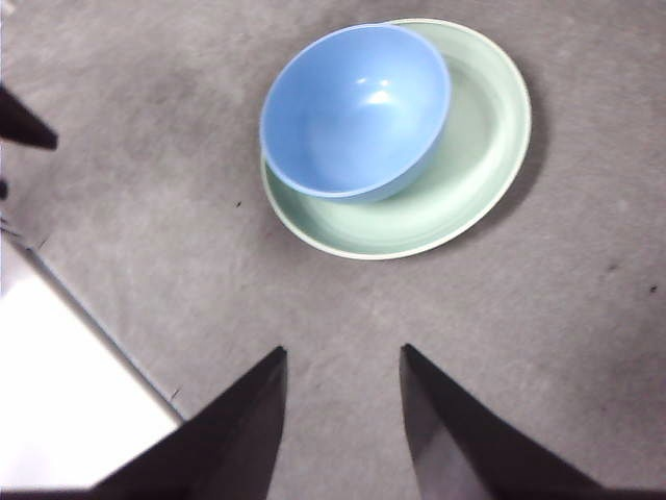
As seen in the photo, which lies farther from the camera: the blue bowl at x=356, y=109 or the surface at x=600, y=339? Answer: the blue bowl at x=356, y=109
As seen in the photo, which lies farther from the camera: the surface at x=295, y=19 or the green plate at x=474, y=156? Answer: the surface at x=295, y=19
As seen in the photo, which lies farther from the camera: the surface at x=258, y=396 or the surface at x=33, y=390? Answer: the surface at x=33, y=390
